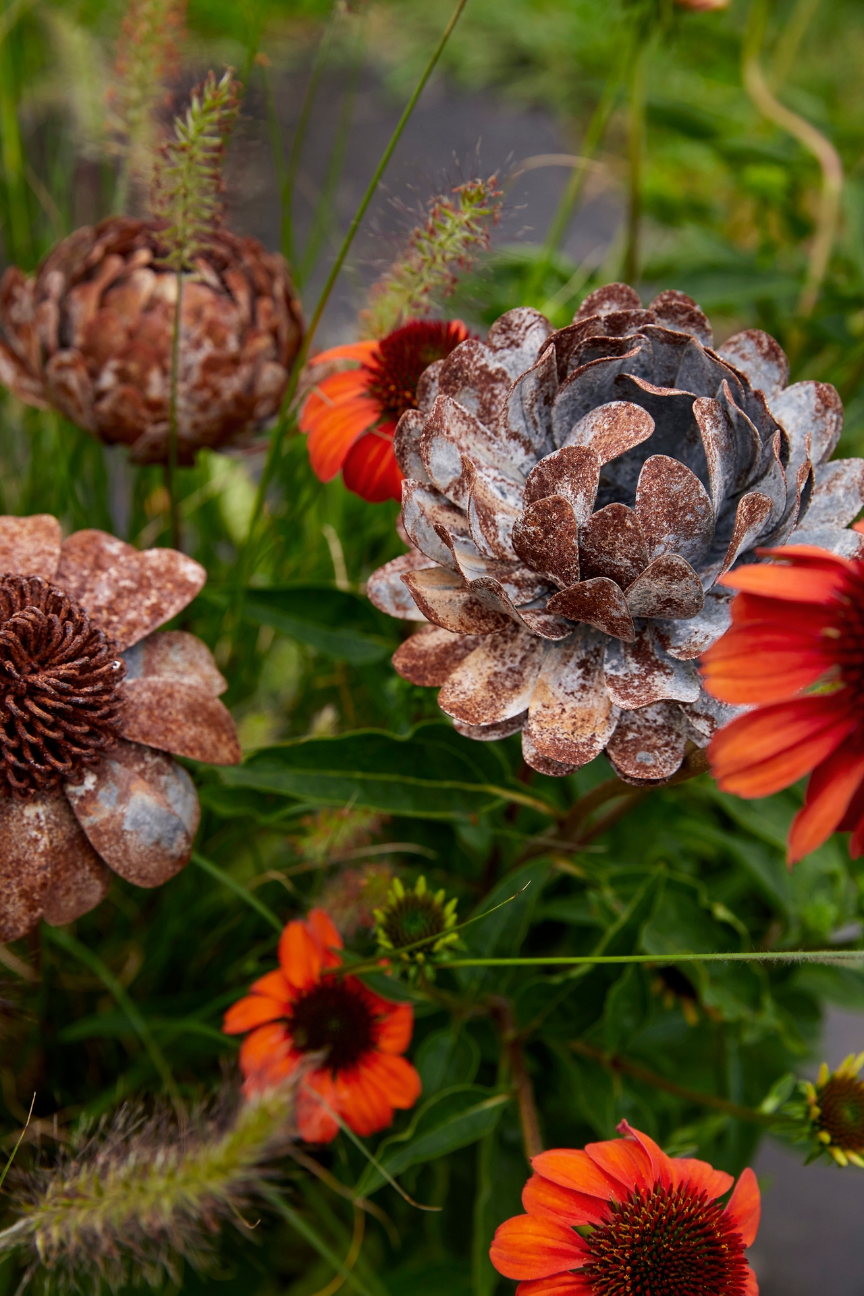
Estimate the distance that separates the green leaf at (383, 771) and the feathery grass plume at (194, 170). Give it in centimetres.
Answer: 22.6 cm
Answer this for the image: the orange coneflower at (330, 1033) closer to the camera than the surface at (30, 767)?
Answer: no
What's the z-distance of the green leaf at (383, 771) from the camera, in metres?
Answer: 0.500 m
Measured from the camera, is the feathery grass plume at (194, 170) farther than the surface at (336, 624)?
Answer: no
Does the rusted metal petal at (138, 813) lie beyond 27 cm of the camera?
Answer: yes
